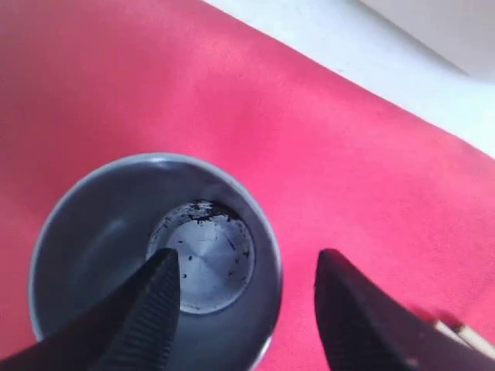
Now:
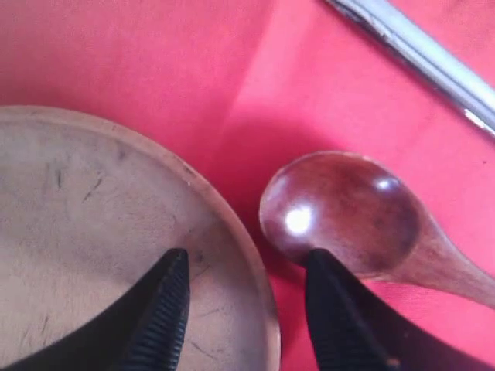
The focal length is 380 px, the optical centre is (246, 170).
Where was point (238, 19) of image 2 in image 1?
out of view
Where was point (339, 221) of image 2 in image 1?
out of view
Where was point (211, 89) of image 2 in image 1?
out of view
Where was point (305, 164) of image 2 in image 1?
out of view
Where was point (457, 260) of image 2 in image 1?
out of view
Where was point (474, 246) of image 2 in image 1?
out of view
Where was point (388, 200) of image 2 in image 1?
out of view
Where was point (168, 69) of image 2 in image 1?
out of view
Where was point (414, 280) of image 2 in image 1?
out of view
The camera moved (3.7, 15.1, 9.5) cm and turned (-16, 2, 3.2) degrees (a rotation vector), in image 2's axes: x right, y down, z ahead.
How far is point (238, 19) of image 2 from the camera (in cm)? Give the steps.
In image 1: out of view, so can't triangulate
Depth by eye ≈ 11.7 cm
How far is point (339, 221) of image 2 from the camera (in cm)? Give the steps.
In image 1: out of view, so can't triangulate
Depth by eye ≈ 11.9 cm
